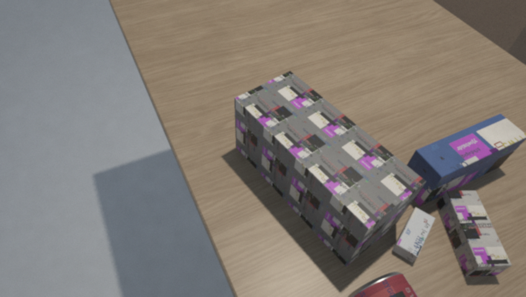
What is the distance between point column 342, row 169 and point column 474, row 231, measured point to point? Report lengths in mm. approximately 198 mm
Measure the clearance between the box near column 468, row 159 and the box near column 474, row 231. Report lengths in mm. approximately 7 mm
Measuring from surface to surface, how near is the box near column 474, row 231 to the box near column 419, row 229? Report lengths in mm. approximately 20 mm
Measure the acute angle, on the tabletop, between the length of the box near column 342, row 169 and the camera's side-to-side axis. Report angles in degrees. approximately 52 deg
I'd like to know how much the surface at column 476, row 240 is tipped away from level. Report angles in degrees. approximately 0 deg
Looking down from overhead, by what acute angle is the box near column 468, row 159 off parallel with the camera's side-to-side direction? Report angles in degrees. approximately 27 deg
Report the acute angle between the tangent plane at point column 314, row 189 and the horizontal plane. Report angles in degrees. approximately 90 deg
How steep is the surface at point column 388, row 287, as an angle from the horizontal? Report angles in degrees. approximately 1 deg
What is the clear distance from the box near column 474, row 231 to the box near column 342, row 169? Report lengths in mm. approximately 68 mm
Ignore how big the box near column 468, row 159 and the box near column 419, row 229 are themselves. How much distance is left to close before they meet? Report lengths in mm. approximately 19 mm
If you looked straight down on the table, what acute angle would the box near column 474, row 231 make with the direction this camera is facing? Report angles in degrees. approximately 5 deg
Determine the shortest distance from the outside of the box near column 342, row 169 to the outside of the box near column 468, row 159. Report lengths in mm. approximately 50 mm
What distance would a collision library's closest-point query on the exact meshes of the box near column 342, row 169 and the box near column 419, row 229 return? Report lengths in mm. approximately 10 mm
